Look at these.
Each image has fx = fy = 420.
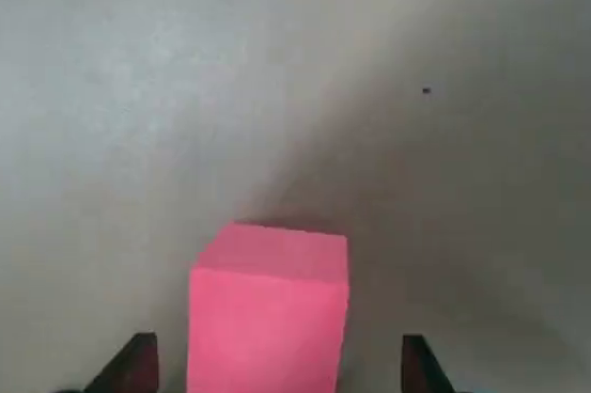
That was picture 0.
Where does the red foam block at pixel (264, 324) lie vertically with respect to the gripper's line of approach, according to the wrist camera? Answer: Up 1.0 centimeters.
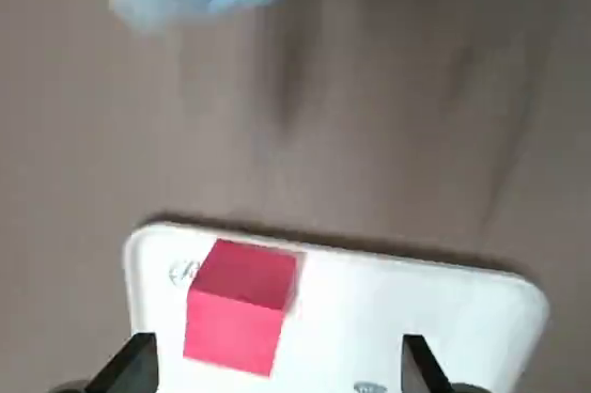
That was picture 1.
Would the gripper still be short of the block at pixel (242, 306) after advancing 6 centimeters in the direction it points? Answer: Yes.
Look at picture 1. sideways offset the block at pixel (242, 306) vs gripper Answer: Left 3.3 centimeters.
